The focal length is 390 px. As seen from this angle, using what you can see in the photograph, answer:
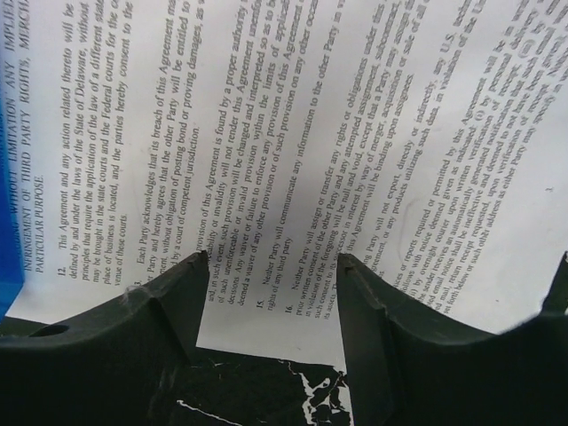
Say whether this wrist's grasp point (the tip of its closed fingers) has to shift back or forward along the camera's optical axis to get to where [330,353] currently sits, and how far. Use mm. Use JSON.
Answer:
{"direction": "forward", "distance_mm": 33}

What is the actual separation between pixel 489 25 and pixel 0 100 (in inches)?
6.54

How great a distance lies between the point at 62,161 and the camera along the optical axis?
138 millimetres

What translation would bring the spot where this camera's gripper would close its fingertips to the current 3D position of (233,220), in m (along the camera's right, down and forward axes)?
(-0.014, -0.016, 0.002)

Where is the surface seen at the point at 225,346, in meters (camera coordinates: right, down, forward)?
(-0.027, 0.061, 0.175)

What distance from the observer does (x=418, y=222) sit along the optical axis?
0.517ft

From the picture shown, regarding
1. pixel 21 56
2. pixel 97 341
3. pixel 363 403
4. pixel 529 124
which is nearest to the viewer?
pixel 97 341

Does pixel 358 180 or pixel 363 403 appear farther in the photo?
pixel 358 180

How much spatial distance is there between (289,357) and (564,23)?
0.562 ft

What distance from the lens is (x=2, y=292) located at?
0.14 metres

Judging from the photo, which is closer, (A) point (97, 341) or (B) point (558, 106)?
(A) point (97, 341)

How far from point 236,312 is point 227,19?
11.5 cm

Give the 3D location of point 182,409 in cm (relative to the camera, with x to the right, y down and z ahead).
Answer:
(-5.1, 9.8, 19.1)

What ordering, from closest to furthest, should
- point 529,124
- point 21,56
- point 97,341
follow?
1. point 97,341
2. point 21,56
3. point 529,124

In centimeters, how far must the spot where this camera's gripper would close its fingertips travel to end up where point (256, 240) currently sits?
1.2

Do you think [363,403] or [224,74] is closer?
[363,403]

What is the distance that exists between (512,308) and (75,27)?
21.1 centimetres

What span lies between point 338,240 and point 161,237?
71mm

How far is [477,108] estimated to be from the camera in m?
0.14

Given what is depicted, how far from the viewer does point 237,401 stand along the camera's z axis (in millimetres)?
191

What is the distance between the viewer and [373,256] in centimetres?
16.3

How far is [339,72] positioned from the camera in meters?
0.13

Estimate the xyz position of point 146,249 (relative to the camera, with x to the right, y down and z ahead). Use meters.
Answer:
(-0.055, 0.015, 0.153)

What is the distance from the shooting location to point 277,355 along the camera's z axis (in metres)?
0.18

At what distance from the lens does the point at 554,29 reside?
0.13 metres

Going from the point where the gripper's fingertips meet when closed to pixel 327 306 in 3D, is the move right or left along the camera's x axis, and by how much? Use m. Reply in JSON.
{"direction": "right", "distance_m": 0.025}
